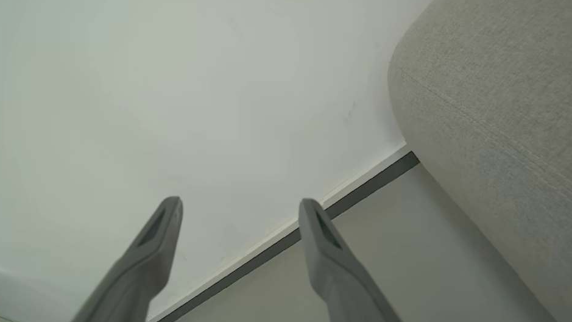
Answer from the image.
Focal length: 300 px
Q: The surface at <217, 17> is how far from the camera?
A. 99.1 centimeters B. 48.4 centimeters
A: B.
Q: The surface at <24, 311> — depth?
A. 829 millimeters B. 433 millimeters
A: A.
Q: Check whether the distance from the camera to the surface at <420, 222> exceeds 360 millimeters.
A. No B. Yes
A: B.
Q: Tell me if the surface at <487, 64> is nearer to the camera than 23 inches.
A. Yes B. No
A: A.
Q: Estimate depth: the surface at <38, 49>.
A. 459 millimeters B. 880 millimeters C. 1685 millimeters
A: A.
